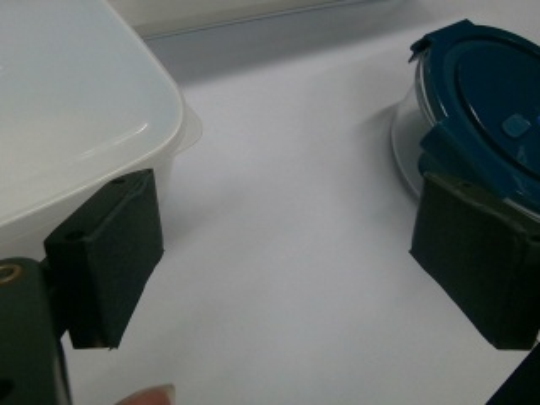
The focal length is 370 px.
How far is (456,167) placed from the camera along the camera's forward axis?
0.190 metres

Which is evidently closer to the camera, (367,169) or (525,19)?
(367,169)

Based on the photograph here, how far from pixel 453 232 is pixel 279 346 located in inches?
4.57

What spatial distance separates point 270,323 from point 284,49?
0.207 meters

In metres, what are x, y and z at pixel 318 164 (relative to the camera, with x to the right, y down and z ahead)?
(0.032, -0.025, 0.243)

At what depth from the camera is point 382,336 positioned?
0.200m

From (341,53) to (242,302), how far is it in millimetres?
225

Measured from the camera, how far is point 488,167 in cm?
18.4

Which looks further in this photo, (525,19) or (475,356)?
(525,19)

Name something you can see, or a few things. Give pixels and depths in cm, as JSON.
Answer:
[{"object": "container", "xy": [522, 127], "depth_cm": 20.7}]

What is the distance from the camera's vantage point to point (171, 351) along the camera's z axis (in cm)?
16.4

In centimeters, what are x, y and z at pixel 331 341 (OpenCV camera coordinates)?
(3.2, 7.2, 19.0)

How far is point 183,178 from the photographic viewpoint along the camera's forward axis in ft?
0.681

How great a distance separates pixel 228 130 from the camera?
23.3cm

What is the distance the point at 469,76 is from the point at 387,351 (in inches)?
6.45

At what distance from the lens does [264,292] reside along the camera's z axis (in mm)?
191

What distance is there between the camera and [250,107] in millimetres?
248

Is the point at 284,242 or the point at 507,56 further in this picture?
the point at 507,56
